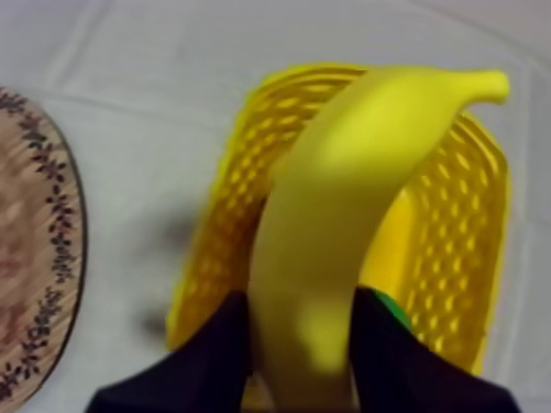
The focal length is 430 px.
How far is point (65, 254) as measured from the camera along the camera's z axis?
0.295 meters

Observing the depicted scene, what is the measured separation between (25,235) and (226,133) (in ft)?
0.604

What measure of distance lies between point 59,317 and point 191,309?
136mm

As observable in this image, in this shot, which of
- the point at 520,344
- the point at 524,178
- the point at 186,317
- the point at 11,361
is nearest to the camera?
the point at 186,317

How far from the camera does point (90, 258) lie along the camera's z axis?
0.307 m

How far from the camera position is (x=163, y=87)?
1.129 ft

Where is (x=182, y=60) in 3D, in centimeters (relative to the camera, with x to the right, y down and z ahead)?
(-8.3, -12.6, 35.1)

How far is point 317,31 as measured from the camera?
1.211ft

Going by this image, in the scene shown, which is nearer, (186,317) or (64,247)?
(186,317)

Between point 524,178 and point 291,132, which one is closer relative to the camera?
point 291,132

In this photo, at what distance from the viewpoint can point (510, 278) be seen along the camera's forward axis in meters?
0.331

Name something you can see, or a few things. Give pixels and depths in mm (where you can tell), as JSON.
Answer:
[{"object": "yellow basket", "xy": [453, 264], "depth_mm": 275}, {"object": "banana", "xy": [361, 209]}]

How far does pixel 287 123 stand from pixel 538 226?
25.3 cm

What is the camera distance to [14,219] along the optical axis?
11.92 inches

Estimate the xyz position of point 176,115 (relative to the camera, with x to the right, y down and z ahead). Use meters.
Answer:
(-0.082, -0.074, 0.339)

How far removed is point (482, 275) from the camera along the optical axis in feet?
0.798

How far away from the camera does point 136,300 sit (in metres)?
0.303

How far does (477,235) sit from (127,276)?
25.4 centimetres
